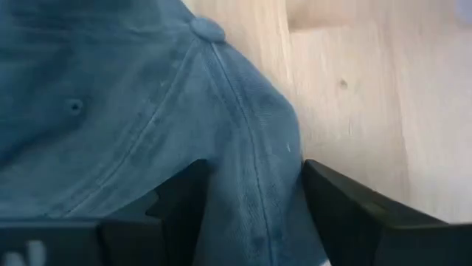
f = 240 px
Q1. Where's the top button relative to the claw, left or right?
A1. Confirmed: left.

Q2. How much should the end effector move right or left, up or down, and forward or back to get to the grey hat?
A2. It's 54 mm to the left, 33 mm up and 7 mm forward.

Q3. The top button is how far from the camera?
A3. It's about 105 mm away.

